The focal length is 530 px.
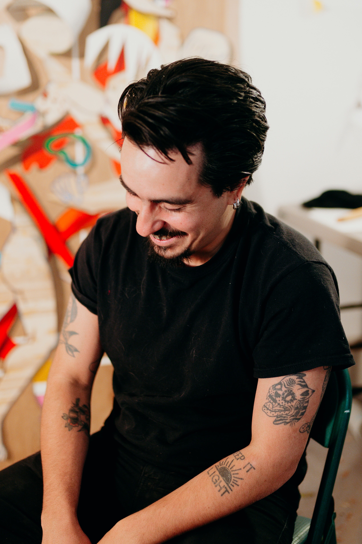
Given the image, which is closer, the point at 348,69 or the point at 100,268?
the point at 100,268

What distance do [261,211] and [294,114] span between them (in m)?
1.14

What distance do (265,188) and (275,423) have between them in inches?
54.6

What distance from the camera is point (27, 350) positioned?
6.20 ft

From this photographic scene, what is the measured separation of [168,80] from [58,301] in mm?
1138

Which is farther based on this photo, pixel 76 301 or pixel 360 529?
pixel 360 529

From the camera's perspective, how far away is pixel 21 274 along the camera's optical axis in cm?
182

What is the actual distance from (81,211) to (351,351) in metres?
1.20

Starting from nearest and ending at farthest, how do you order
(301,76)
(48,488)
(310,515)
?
(48,488) < (310,515) < (301,76)

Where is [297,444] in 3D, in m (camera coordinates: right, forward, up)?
(0.20, 0.94, -0.30)

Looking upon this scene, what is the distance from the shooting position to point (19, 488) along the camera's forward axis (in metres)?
1.05

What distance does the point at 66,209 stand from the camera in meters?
1.82

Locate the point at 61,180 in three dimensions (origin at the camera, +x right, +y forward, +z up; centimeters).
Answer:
(-41, 178, 31)

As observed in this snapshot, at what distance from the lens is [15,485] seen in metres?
1.05

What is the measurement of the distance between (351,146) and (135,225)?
1451 millimetres

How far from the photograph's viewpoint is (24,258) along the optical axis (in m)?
1.81

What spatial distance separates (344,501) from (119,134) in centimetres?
146

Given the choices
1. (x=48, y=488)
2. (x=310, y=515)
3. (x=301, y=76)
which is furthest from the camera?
(x=301, y=76)

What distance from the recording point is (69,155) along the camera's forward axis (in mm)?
1769

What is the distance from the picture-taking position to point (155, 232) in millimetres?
996

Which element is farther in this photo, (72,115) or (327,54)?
(327,54)

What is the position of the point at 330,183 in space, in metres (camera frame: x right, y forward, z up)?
(0.63, 2.24, 0.38)

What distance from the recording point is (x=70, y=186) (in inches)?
70.7
